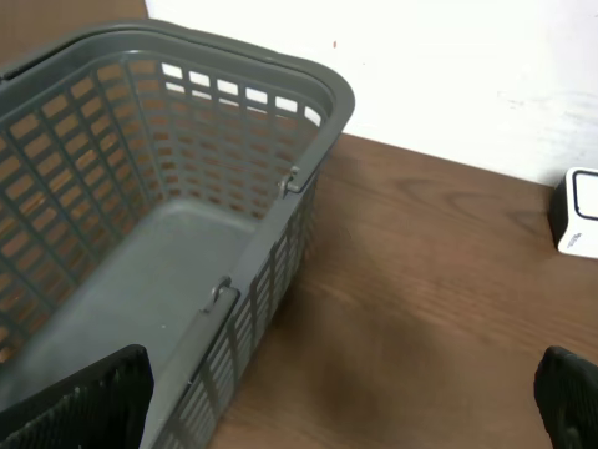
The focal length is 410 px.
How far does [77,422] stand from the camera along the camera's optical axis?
0.075 metres

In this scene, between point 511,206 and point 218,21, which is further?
point 218,21

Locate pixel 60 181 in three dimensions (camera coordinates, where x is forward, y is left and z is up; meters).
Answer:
(0.474, 0.261, 0.048)

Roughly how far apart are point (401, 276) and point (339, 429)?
0.740 feet

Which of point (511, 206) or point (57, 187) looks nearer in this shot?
point (57, 187)

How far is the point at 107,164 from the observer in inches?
20.18

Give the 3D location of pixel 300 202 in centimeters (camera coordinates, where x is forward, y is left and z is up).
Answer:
(31.6, -0.3, 1.7)

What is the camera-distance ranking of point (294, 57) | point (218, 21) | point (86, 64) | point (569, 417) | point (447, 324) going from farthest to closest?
point (218, 21) → point (447, 324) → point (86, 64) → point (294, 57) → point (569, 417)

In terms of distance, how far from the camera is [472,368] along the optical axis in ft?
1.608

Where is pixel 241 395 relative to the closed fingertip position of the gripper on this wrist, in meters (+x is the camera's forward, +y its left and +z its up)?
(0.381, 0.075, -0.164)

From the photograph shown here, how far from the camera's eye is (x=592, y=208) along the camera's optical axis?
566 millimetres

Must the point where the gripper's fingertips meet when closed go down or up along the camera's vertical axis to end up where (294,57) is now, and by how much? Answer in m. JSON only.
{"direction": "up", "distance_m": 0.203}

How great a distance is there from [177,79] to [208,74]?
0.046 meters

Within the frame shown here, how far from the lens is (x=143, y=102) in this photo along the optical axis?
0.517 meters

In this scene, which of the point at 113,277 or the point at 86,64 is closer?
the point at 86,64

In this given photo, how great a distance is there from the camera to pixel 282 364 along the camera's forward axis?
1.636ft

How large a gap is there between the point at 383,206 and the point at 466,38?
0.933 ft

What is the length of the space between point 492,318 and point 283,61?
1.392 ft

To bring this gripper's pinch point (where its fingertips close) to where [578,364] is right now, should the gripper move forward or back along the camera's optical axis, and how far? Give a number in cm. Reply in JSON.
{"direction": "back", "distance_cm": 2.0}

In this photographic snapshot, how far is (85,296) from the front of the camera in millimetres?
538

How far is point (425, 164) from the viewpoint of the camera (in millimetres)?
728

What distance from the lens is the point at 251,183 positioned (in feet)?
1.795

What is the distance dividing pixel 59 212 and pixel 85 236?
5.7 cm

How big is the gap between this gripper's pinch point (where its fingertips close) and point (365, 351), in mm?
438

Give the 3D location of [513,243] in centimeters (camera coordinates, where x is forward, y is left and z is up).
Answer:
(61.1, -34.3, -3.1)

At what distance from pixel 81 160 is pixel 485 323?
545 mm

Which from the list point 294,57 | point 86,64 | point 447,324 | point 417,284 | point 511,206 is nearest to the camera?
point 294,57
